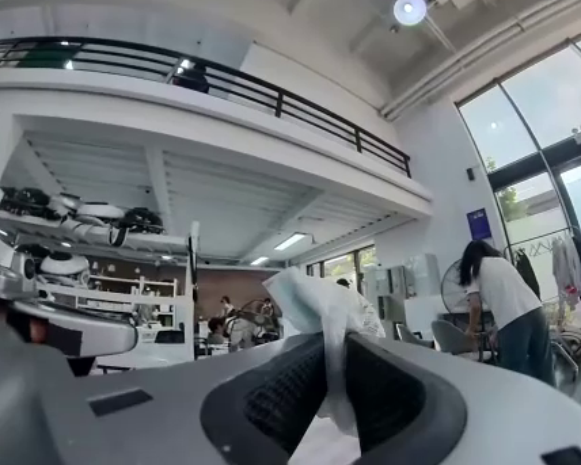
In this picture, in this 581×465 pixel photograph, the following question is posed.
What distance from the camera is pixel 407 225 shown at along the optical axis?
342.9 cm

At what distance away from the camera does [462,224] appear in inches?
97.74

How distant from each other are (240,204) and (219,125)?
1.70 meters

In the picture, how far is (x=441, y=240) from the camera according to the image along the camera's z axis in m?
2.76

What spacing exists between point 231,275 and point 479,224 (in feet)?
22.41

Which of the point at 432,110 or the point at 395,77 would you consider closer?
the point at 432,110

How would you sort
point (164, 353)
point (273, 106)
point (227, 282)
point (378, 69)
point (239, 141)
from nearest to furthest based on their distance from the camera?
1. point (164, 353)
2. point (239, 141)
3. point (273, 106)
4. point (378, 69)
5. point (227, 282)

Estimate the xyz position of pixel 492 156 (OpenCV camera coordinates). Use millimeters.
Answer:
(3144, -1291, 2197)

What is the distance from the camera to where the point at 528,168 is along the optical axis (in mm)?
1662

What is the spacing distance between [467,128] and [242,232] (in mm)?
5041

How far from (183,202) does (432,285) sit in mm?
4187

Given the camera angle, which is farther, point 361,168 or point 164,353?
point 361,168

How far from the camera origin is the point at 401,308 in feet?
9.37

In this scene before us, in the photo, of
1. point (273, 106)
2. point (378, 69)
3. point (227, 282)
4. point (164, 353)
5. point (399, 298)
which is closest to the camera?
point (164, 353)

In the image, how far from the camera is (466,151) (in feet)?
8.22

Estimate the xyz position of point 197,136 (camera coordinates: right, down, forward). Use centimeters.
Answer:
(-82.9, -82.1, 170.2)

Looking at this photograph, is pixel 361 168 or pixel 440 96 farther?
pixel 440 96

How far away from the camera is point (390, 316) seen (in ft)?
9.94

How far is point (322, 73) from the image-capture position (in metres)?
3.23

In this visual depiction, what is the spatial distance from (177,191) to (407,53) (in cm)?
519.5

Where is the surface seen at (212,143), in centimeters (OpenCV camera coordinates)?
(-70.3, -77.3, 174.8)

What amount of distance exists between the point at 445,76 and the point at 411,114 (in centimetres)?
112.1

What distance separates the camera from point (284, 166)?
2.02 m
